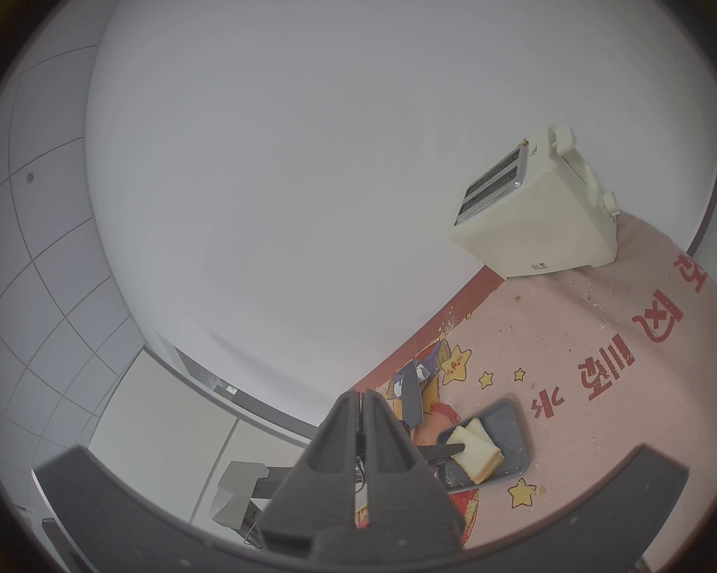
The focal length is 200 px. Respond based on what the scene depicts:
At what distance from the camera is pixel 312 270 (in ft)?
1.866

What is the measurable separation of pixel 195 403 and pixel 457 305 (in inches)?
43.58

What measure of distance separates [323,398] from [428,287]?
37.09 inches

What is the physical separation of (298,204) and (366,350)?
53.1cm

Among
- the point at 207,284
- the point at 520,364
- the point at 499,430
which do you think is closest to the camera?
the point at 499,430

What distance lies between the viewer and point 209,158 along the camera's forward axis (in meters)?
0.423

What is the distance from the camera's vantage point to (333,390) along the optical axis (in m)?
0.982

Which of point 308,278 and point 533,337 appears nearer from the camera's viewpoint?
point 533,337

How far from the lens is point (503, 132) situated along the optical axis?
0.892ft

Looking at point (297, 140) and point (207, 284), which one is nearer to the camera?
point (297, 140)

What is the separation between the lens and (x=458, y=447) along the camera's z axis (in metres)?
0.219

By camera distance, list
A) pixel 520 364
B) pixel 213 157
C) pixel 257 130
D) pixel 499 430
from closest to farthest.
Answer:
1. pixel 499 430
2. pixel 520 364
3. pixel 257 130
4. pixel 213 157

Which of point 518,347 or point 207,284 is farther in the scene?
point 207,284

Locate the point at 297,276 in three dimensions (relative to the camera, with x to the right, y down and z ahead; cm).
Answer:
(-18.1, -2.9, 59.7)

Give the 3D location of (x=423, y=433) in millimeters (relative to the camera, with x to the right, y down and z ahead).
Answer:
(129, 294, 341)

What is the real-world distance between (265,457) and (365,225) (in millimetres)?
1001

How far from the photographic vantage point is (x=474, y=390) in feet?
0.966

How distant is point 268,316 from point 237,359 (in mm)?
620

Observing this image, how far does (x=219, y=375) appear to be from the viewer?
1.443 m

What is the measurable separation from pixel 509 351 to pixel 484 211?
0.721ft

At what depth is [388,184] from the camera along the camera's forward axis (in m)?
0.393

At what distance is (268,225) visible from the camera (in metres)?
0.516

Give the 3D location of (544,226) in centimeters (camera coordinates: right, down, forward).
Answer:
(22.6, -7.5, 18.9)
